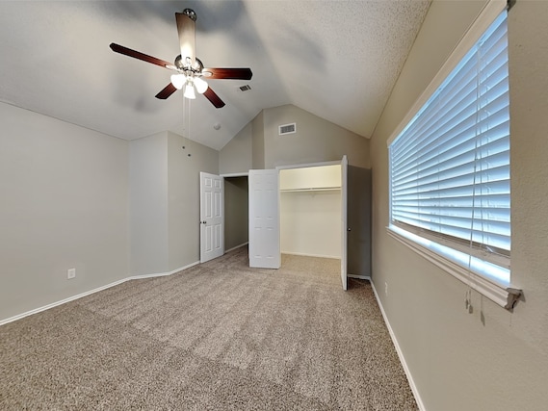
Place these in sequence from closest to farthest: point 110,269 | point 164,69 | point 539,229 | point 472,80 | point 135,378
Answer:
point 539,229 < point 472,80 < point 135,378 < point 164,69 < point 110,269

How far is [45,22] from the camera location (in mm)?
1556

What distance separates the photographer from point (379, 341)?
1.85m

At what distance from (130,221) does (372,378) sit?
384 centimetres

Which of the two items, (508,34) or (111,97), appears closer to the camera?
(508,34)

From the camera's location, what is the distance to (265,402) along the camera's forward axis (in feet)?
4.14

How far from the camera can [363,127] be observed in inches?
117

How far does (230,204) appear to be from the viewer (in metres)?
5.13

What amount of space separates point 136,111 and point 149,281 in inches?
104

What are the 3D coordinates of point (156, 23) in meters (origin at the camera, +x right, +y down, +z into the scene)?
(-1.19, -1.82, 1.87)

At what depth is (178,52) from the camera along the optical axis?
2.21m

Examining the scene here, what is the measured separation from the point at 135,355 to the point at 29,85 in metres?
2.95

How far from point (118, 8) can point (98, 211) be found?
255cm

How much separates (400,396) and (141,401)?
1.71m

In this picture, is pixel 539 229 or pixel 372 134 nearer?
pixel 539 229

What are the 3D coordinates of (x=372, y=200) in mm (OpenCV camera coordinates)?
(1528, -76, 3195)

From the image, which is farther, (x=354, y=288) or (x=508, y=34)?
(x=354, y=288)

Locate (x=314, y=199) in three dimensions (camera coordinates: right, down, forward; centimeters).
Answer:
(87, -13, 441)

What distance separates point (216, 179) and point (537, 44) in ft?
14.2

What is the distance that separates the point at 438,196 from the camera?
1146mm

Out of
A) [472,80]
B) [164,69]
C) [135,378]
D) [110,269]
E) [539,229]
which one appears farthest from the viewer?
[110,269]

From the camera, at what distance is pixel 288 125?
12.1ft

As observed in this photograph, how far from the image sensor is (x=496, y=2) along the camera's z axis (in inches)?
27.0
